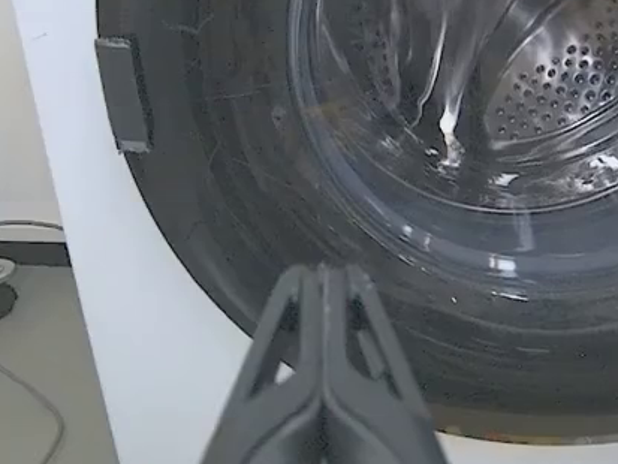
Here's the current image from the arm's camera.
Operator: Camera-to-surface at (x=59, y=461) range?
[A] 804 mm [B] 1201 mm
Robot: [A] 804 mm
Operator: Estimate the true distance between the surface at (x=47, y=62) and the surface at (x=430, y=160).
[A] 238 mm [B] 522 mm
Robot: [A] 238 mm
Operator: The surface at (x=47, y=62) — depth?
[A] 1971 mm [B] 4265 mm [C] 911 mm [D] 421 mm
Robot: [D] 421 mm
